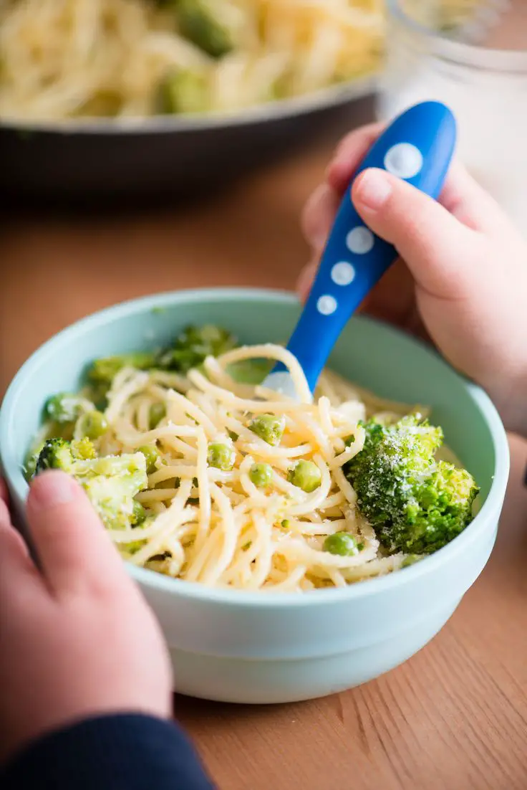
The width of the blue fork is 0.7in.
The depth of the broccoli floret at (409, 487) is 12.0in.
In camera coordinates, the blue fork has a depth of 13.4in.
